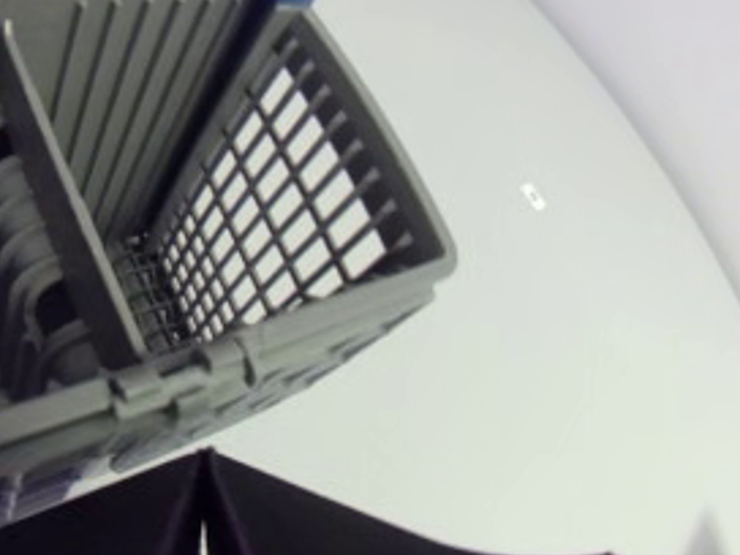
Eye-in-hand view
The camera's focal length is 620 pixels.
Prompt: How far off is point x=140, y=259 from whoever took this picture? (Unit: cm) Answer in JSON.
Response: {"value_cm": 21.1}

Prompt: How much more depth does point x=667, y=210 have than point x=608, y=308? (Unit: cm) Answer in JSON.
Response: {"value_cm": 14.2}

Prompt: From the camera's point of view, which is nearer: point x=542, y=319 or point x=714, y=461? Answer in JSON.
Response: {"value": "point x=542, y=319"}

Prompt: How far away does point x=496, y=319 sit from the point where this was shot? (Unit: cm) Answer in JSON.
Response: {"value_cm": 30.3}

